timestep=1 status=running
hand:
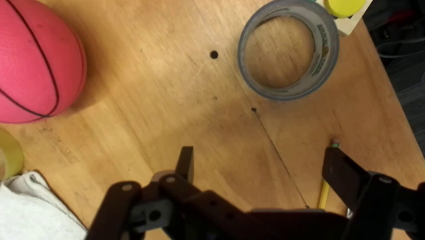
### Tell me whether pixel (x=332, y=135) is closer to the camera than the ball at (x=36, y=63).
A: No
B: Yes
A: No

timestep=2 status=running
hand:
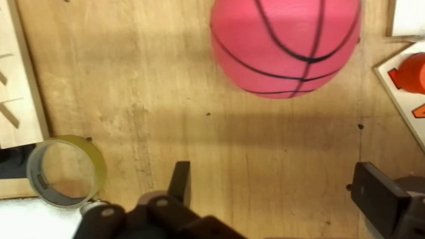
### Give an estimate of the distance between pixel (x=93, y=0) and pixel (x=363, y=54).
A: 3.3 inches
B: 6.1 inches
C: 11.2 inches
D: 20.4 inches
C: 11.2 inches

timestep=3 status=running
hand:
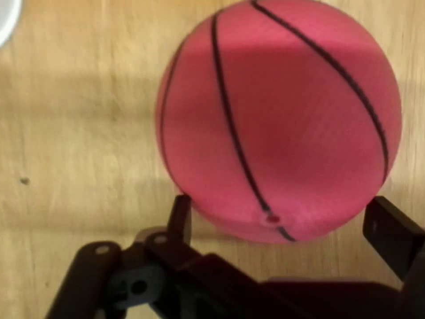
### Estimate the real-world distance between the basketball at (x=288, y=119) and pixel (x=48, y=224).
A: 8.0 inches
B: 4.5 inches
A: 8.0 inches

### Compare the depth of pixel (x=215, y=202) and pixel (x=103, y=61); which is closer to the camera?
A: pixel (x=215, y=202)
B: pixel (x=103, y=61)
A: pixel (x=215, y=202)

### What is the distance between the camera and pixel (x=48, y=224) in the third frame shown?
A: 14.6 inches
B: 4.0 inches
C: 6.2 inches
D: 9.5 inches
D: 9.5 inches

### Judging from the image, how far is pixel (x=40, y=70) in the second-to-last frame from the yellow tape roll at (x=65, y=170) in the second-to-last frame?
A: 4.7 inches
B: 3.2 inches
A: 4.7 inches

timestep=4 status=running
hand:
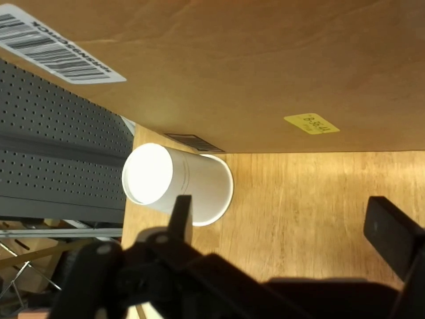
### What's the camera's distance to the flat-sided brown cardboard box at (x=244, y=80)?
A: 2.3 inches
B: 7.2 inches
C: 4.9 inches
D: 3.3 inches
B: 7.2 inches

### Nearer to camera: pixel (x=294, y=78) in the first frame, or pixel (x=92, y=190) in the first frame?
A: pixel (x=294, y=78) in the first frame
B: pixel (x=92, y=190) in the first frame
A: pixel (x=294, y=78) in the first frame

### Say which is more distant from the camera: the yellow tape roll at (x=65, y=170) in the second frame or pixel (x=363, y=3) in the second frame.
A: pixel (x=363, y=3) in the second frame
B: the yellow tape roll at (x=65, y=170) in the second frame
B: the yellow tape roll at (x=65, y=170) in the second frame

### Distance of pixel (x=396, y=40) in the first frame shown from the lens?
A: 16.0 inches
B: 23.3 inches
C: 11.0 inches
A: 16.0 inches

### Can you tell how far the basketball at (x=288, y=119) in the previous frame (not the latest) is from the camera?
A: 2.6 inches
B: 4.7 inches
B: 4.7 inches

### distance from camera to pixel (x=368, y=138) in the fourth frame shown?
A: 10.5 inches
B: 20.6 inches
A: 10.5 inches

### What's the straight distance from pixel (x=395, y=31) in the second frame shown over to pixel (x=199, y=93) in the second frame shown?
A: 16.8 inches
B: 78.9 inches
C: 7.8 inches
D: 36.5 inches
C: 7.8 inches

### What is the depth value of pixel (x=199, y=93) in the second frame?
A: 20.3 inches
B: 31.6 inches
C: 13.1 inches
C: 13.1 inches

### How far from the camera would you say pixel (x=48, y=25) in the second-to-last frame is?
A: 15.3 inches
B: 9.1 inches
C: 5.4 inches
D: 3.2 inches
B: 9.1 inches

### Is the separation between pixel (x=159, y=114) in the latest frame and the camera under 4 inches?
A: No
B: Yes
A: No

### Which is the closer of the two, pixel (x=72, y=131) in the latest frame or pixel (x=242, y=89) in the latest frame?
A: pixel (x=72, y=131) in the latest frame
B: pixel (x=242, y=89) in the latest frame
B: pixel (x=242, y=89) in the latest frame

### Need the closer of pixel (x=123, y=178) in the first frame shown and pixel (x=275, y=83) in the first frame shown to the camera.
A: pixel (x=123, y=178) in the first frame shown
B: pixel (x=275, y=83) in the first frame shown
B: pixel (x=275, y=83) in the first frame shown

